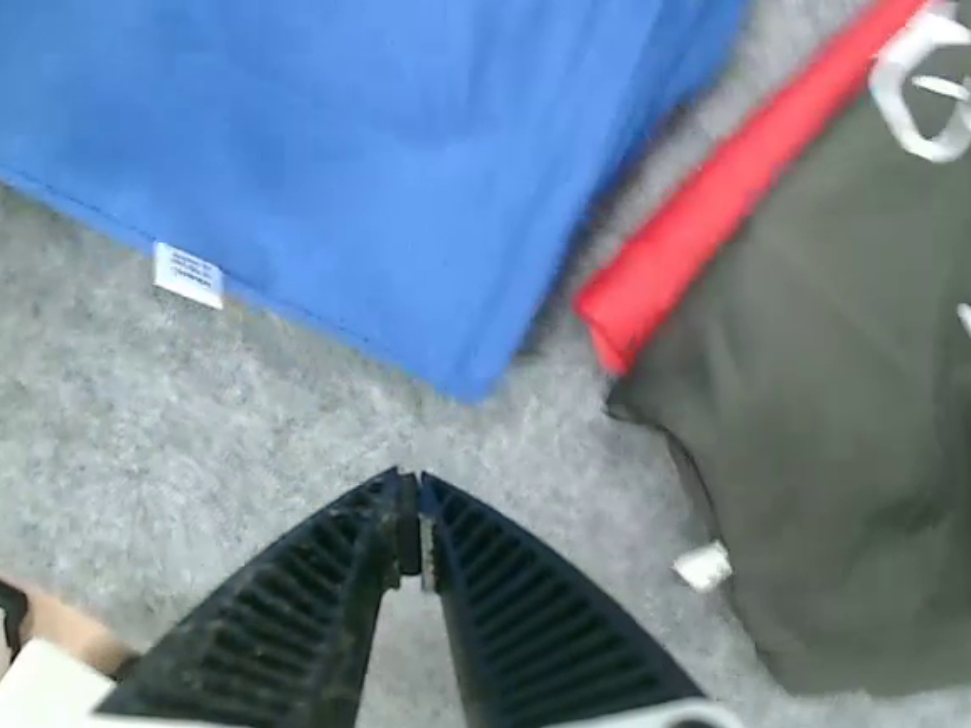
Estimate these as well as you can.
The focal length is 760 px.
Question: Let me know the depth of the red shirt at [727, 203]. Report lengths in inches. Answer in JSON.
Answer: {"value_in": 7.5}

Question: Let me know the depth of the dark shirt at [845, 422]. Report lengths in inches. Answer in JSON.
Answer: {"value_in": 7.0}

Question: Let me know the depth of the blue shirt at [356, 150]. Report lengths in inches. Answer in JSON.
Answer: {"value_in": 7.6}

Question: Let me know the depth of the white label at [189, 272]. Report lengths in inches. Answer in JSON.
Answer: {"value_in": 8.0}

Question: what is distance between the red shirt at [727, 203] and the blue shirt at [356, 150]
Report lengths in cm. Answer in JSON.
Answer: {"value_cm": 9.4}

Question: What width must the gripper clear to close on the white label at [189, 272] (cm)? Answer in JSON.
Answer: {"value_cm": 1.1}

